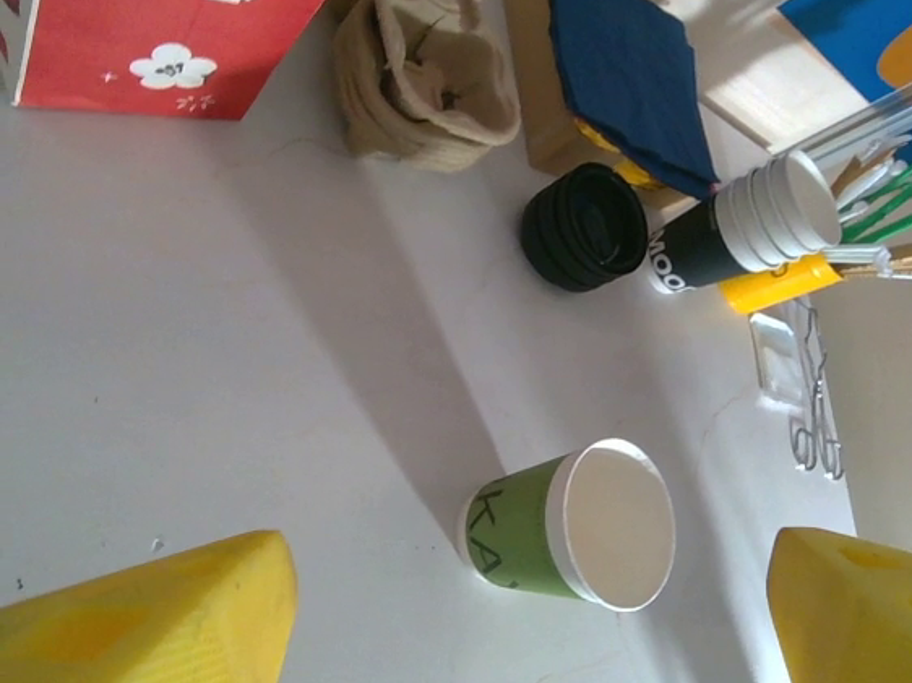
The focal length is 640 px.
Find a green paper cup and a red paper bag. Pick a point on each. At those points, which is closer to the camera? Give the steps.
Green paper cup: pixel (557, 508), depth ≈ 31.6 cm
Red paper bag: pixel (117, 25), depth ≈ 26.6 cm
Comparison: 26.6 < 31.6
Closer: red paper bag
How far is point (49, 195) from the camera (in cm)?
30.1
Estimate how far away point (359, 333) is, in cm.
39.0
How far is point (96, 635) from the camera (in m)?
0.070
